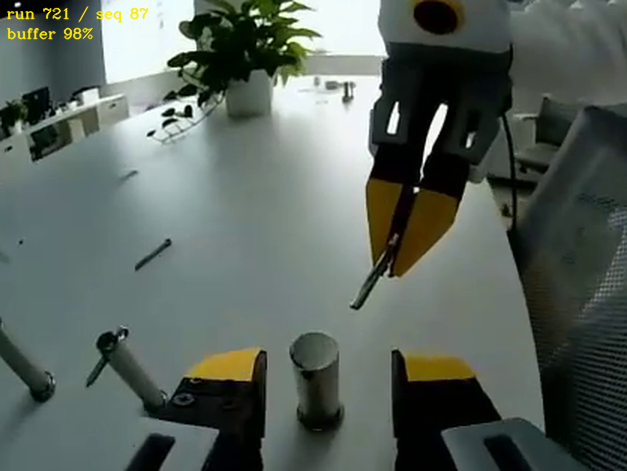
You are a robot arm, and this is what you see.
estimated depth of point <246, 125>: 28.2 in
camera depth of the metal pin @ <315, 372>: 4.5 in
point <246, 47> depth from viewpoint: 27.5 in
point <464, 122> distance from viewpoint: 5.9 in
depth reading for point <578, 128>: 8.2 in
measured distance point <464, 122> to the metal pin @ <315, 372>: 5.6 in
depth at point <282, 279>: 10.1 in
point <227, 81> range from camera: 27.0 in
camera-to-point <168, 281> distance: 10.0 in
